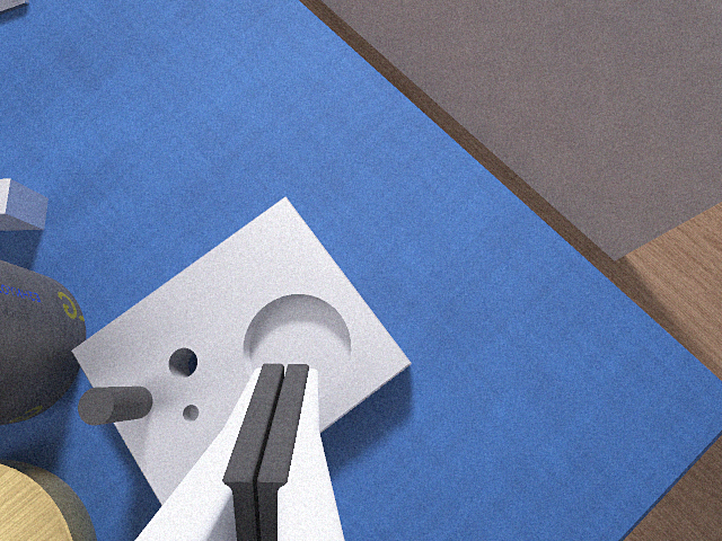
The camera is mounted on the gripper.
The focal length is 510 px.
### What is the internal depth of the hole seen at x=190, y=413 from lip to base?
0.006 m

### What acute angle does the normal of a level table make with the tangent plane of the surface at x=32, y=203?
0°

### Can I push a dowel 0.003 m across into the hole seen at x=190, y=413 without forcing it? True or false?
true

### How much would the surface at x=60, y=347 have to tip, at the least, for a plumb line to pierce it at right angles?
88°

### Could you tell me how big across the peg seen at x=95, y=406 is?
0.012 m

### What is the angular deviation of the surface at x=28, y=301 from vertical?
2°

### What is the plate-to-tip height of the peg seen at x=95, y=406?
0.026 m

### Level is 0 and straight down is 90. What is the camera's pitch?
77°

